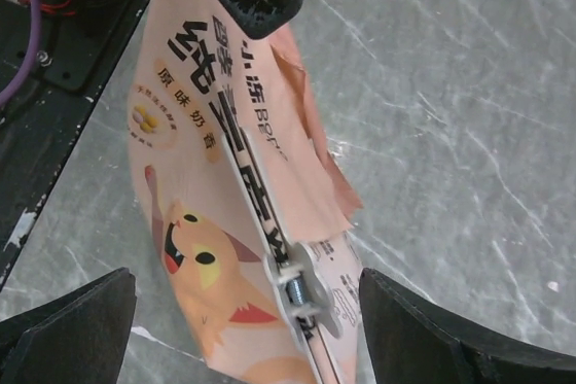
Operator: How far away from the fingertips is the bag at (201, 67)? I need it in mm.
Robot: 97
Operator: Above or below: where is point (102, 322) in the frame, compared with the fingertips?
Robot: below
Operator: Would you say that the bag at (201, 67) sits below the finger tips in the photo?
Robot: no
